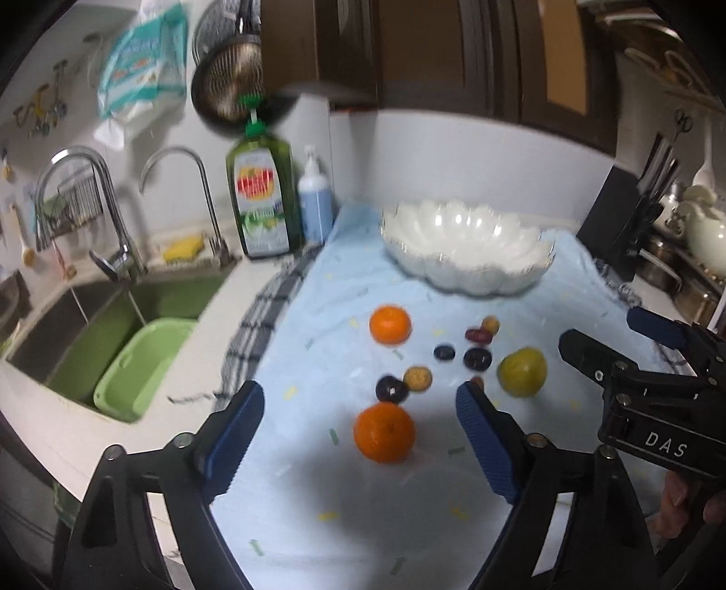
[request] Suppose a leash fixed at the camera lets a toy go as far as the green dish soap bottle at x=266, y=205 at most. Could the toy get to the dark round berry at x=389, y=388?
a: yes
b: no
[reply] a
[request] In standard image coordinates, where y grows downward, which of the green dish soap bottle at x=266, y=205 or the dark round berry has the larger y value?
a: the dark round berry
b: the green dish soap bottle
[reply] a
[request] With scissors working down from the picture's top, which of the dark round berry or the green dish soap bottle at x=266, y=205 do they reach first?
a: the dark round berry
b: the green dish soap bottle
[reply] b
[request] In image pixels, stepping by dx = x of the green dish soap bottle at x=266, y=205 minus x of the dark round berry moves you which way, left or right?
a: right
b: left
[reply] b
